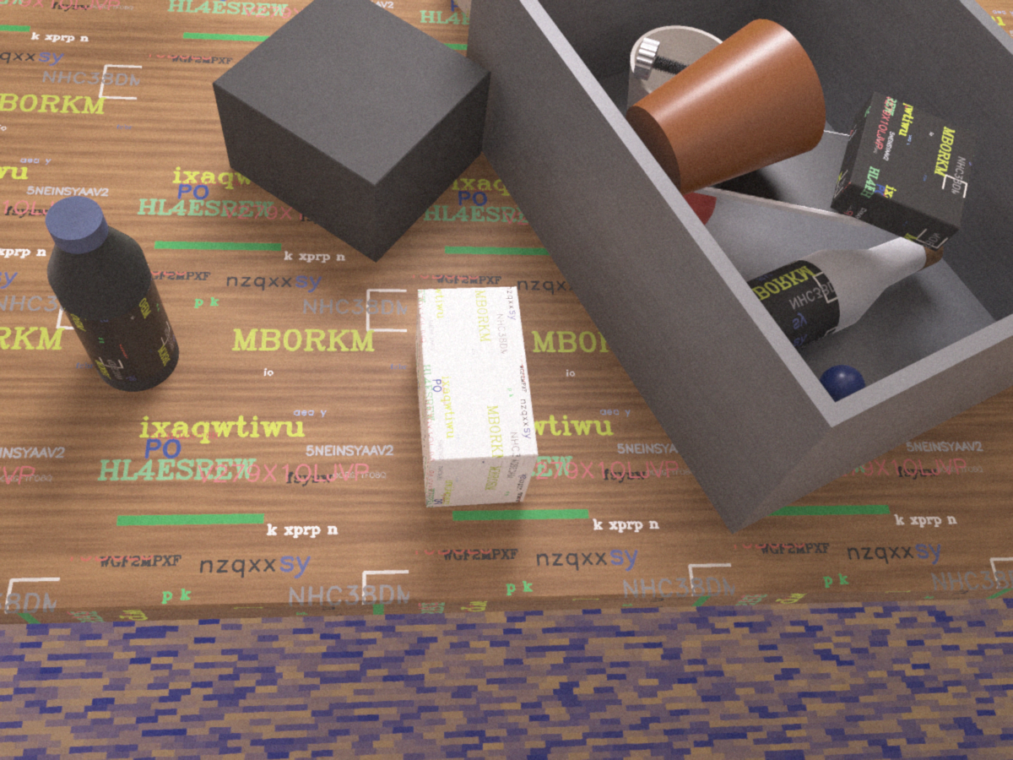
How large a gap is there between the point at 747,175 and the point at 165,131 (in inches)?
17.63

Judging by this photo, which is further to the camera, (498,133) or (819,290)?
(498,133)

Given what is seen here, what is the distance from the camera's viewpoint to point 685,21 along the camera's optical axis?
0.835 meters

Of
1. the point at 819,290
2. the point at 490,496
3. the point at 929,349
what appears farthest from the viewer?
the point at 929,349

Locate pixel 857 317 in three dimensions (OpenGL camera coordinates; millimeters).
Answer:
(254, 45, -713)

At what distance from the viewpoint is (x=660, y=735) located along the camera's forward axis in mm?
1420

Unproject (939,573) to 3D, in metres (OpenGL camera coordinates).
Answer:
(0.294, -0.131, -0.667)

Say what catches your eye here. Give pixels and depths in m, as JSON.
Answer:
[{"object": "box", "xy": [473, 397], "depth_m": 0.604}]

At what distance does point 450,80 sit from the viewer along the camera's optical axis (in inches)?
27.86

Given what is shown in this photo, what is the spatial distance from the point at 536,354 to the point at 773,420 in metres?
0.205

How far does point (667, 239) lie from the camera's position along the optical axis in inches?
23.23

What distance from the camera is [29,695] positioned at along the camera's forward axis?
4.450ft

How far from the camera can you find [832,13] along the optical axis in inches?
31.33

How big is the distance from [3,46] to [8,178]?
0.448 feet

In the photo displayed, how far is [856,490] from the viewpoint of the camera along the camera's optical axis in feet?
2.263

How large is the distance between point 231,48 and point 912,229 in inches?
21.84

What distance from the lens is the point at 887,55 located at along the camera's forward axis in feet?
2.499

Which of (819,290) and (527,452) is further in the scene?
(819,290)
